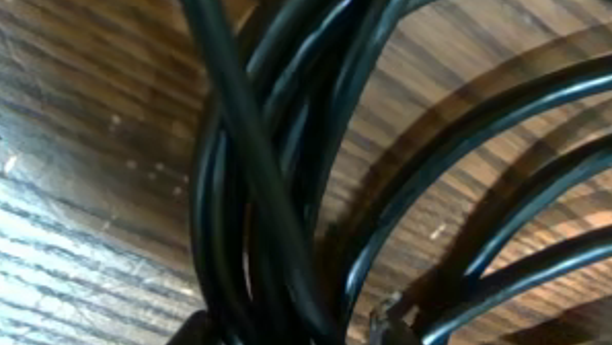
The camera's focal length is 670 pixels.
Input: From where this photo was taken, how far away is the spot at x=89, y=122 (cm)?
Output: about 8.7 cm
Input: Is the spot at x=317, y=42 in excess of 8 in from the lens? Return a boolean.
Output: false
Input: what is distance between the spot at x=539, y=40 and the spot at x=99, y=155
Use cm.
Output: about 6.4 cm
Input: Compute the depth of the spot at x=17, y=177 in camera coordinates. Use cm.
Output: about 8.9 cm
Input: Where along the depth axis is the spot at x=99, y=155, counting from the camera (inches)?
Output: about 3.5 in
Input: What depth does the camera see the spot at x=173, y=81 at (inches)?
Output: about 3.4 in
